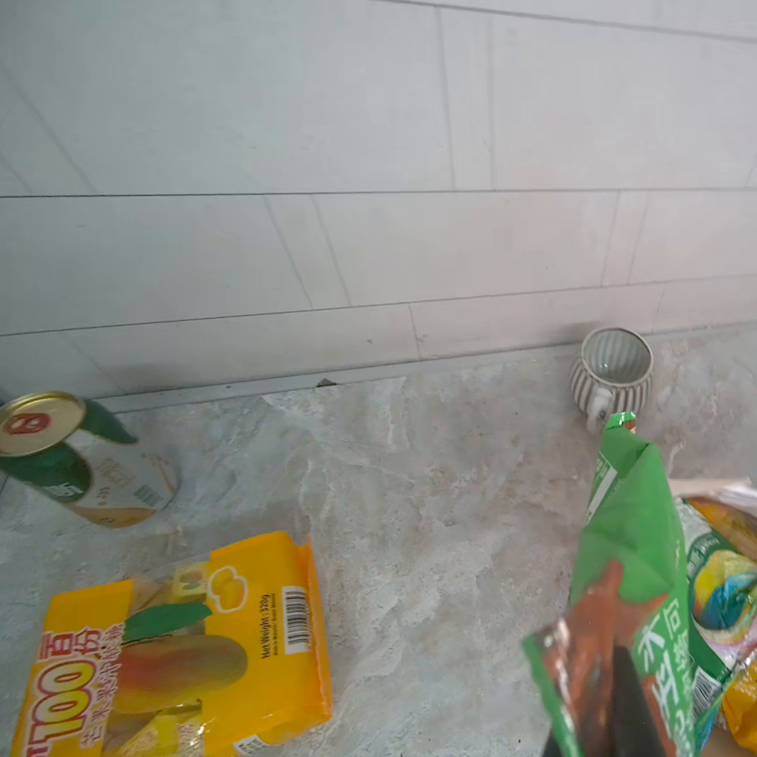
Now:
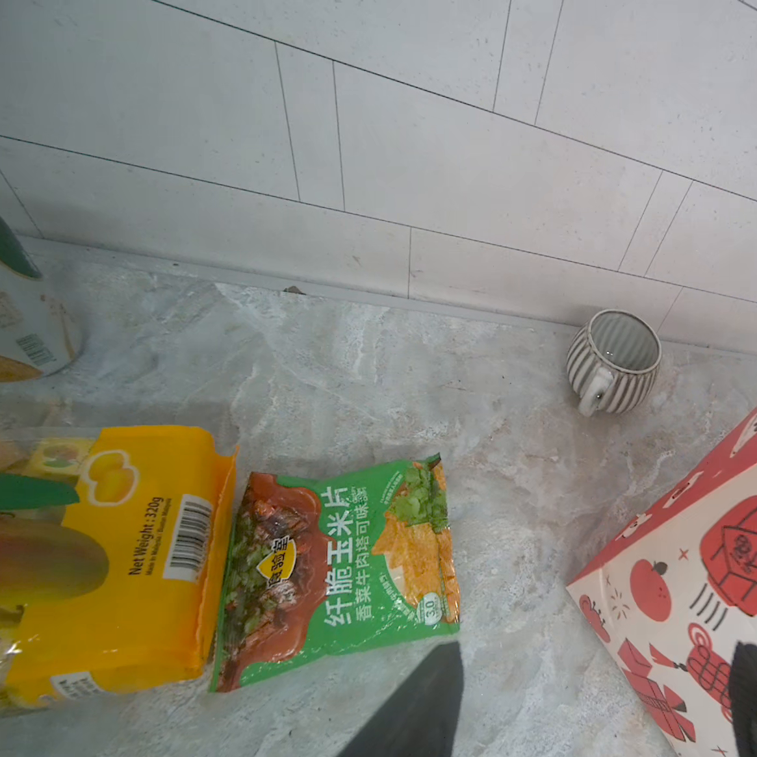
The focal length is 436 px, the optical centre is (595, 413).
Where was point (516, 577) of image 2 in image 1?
[559, 591]
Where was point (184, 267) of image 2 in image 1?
[235, 388]
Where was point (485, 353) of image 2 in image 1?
[496, 395]
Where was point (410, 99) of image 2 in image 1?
[381, 203]
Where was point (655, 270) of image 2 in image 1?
[637, 276]
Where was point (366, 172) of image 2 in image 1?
[361, 270]
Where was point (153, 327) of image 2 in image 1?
[225, 448]
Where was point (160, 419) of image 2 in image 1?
[249, 524]
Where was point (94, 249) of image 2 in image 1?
[164, 390]
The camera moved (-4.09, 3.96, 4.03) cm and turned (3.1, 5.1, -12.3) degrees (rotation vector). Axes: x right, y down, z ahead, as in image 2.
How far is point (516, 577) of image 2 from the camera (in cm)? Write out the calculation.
Match in image 1: (559, 591)
Lens distortion: small, but non-square pixels can throw off triangulation
Estimated depth: about 37.1 cm
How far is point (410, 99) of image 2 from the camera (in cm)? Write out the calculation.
Match in image 1: (381, 203)
Lens distortion: small, but non-square pixels can throw off triangulation
Estimated depth: about 36.6 cm
